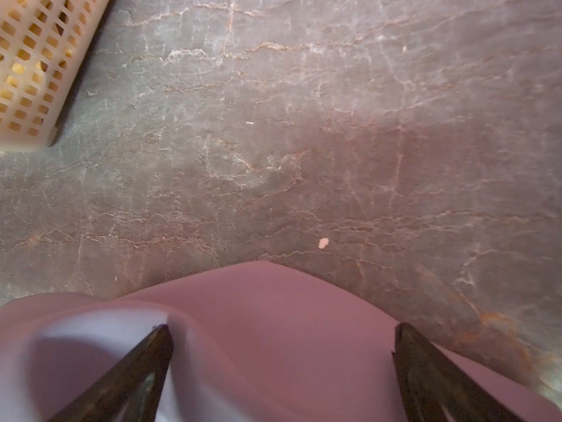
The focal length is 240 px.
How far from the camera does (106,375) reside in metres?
0.07

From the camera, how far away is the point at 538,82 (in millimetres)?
133

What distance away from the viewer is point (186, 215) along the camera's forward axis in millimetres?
184

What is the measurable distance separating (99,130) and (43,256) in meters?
0.12

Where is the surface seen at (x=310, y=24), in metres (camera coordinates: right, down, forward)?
(0.022, -0.129, 0.173)

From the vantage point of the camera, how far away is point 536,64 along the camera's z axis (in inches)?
5.28

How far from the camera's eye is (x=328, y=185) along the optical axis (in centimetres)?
15.8

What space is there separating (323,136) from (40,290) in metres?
0.28

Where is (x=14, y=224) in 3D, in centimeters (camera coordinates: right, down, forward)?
(-26.7, 1.2, 23.5)

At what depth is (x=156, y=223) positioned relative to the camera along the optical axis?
19.0 cm

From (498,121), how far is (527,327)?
0.10 metres

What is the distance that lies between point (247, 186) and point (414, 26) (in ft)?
0.49

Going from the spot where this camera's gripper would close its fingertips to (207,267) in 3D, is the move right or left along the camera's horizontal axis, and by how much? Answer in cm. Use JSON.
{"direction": "left", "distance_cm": 5.4}

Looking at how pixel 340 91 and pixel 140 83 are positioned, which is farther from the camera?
pixel 140 83

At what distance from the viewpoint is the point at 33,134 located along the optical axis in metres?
0.21

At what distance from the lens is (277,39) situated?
0.587 feet

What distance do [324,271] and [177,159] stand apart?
14.1cm

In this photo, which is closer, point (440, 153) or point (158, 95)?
point (440, 153)

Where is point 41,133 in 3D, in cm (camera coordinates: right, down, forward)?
(-22.1, -6.6, 21.5)

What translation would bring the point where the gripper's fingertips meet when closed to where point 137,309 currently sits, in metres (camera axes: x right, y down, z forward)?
(-0.059, -0.012, 0.001)

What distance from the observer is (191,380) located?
0.282 ft

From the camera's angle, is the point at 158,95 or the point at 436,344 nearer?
the point at 436,344

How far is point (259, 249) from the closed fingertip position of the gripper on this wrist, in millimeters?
76

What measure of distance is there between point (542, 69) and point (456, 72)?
42 mm

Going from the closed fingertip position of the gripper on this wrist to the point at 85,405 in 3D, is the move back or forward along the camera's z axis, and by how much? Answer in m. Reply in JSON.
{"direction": "back", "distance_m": 0.037}
